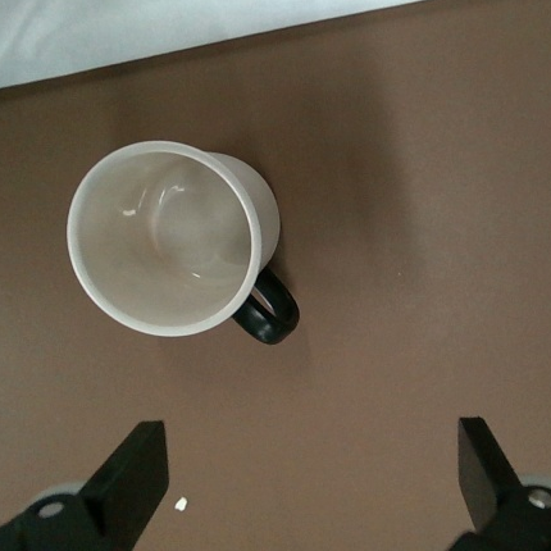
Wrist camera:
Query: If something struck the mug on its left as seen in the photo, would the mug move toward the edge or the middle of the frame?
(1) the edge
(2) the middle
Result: 2
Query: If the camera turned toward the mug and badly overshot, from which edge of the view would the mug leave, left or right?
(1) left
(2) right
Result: 2
